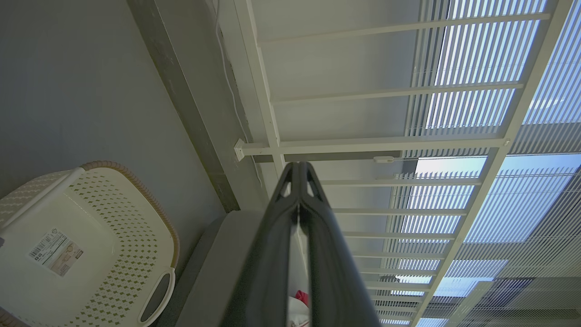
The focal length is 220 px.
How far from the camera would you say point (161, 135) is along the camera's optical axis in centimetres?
61.1

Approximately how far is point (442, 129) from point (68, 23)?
44.68 inches

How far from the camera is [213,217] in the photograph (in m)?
0.848

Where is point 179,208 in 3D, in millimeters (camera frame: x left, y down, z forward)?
(338, 159, 675)

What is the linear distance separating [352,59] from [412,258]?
48.04 inches

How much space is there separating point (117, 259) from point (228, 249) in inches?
10.34

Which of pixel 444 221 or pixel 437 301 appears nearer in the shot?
pixel 444 221

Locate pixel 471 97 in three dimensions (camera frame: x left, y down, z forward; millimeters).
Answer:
(-654, -215, 782)

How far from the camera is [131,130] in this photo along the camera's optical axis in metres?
0.519

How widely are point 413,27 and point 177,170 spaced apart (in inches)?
30.59

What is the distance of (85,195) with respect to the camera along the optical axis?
0.392 m

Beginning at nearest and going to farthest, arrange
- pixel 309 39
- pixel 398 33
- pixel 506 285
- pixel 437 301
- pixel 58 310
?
1. pixel 58 310
2. pixel 309 39
3. pixel 398 33
4. pixel 506 285
5. pixel 437 301

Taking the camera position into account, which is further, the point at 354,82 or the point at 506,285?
the point at 506,285

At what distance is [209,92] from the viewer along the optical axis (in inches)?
28.46

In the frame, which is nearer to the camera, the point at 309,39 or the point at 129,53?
the point at 129,53

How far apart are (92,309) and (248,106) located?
2.695 ft

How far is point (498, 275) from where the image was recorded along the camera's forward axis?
1474 millimetres

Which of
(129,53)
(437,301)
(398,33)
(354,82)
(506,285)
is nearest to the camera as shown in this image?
(129,53)

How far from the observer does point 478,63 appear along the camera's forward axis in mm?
731

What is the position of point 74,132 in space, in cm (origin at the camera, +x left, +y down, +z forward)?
(40.7, -4.5, 40.1)

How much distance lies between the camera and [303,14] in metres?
0.794

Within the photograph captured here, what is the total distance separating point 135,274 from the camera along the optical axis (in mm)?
437

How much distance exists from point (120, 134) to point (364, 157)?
912mm
